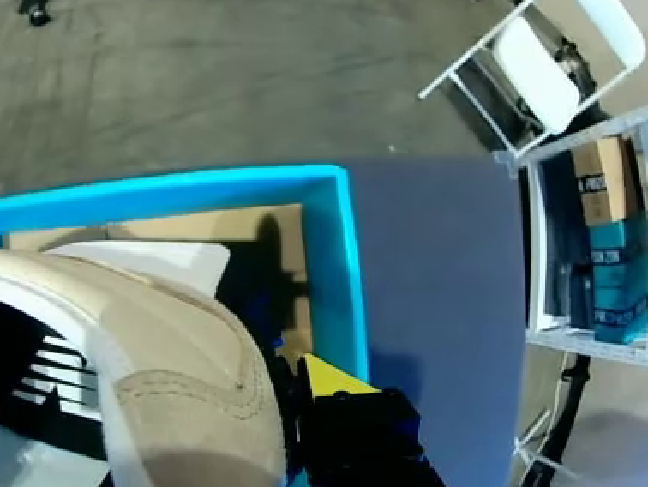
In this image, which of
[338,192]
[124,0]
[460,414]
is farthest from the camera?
[124,0]

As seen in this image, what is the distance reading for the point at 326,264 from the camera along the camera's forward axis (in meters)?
0.310

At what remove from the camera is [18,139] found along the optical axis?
36.53 inches

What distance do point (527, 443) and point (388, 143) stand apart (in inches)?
66.45

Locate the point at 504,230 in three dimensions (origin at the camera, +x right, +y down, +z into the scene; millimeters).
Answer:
(259, -15, 469)

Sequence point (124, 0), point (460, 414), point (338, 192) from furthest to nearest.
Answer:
point (124, 0) > point (460, 414) > point (338, 192)

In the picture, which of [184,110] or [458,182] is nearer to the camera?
[458,182]

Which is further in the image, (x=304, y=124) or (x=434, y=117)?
(x=434, y=117)

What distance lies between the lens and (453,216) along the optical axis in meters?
0.446

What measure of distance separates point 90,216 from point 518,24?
139.8 centimetres

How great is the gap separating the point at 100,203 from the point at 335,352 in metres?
0.230

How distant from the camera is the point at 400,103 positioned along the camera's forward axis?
1318mm

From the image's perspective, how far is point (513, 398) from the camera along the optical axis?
0.466 meters

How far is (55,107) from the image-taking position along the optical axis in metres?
0.972

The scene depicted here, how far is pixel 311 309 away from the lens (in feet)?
1.256

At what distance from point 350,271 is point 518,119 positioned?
65.57 inches

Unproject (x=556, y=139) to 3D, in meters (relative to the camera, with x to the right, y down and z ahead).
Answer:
(0.995, -0.410, 1.249)

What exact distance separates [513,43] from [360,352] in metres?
1.201

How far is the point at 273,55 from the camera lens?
119.2 cm

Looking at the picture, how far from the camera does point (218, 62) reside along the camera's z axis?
1139mm

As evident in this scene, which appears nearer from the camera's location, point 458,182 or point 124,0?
point 458,182

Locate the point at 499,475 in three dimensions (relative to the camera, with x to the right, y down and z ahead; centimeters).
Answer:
(30.9, 38.7, 46.2)

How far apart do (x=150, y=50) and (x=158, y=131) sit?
1.119 feet
